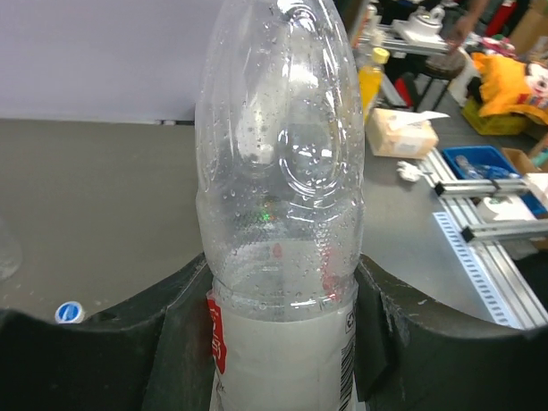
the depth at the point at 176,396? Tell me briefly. The z-distance from the camera to the point at 176,396 is 8.5 cm.
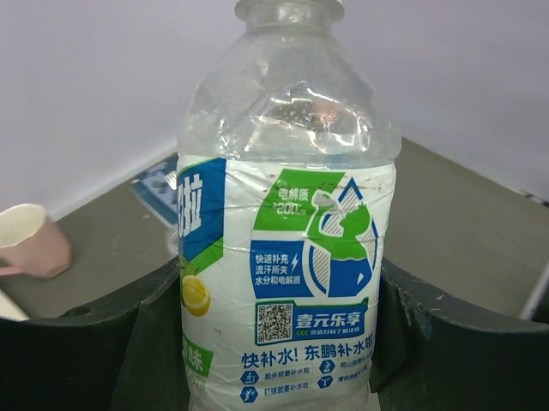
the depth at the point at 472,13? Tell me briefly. The z-distance from the camera to the point at 472,13 is 60.1 cm.
